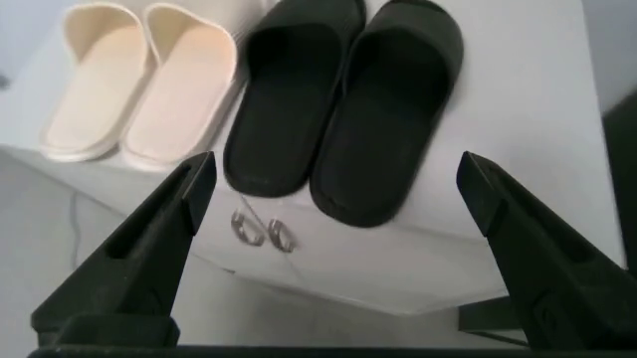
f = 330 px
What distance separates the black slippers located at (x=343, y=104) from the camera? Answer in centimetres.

Seen from the camera, the black slippers located at (x=343, y=104) lies at a depth of 30.1 cm.

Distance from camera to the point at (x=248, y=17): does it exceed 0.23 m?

yes

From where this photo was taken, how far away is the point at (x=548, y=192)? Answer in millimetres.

Relative to the camera, the point at (x=548, y=192) sits at a depth of 288 mm.

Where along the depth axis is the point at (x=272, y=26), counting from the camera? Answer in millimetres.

The distance from the camera to the point at (x=272, y=26) is 301 mm.

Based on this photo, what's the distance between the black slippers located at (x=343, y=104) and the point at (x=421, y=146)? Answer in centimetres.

The distance from the black slippers located at (x=343, y=104) to the point at (x=421, y=146) is 8.0 cm.

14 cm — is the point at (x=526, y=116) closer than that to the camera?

no

